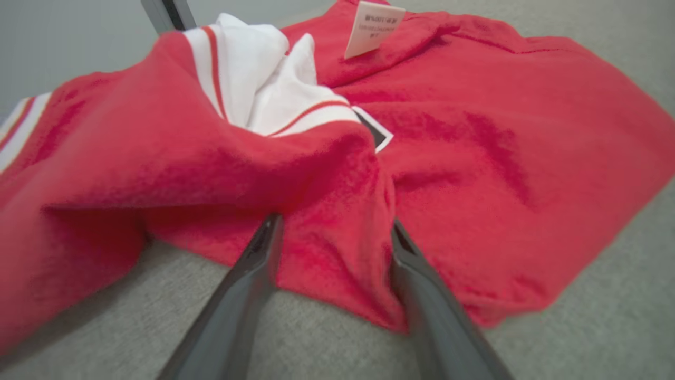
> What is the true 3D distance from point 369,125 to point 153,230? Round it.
approx 10 centimetres
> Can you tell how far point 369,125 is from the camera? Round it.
I'd estimate 13 centimetres.
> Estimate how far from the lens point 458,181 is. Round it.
Estimated at 11 centimetres.
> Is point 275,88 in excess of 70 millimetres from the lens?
Yes.
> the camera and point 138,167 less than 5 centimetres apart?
No.
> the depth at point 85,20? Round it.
Its depth is about 37 centimetres.
